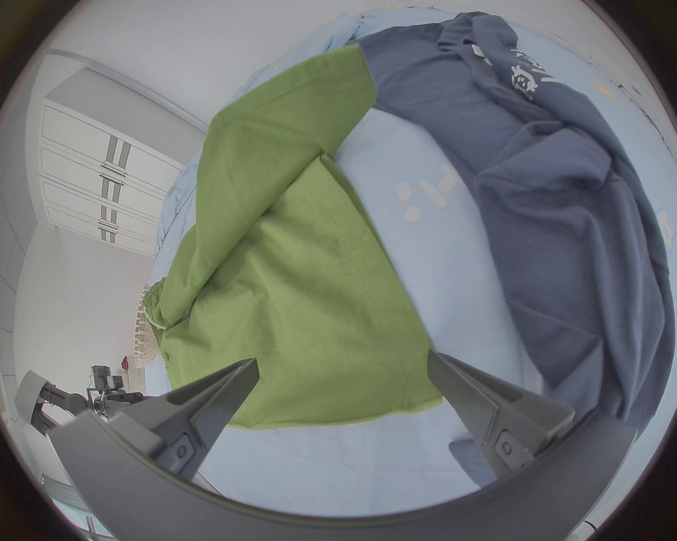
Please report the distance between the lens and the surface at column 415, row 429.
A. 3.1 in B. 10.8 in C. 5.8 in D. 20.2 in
A
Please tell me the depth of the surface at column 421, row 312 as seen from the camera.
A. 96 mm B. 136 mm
A
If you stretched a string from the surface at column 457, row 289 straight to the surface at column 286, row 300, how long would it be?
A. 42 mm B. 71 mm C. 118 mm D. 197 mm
C
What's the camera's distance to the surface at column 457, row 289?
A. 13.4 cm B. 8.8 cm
B
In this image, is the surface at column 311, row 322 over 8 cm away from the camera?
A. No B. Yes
B
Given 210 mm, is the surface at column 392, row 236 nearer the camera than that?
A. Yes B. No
A
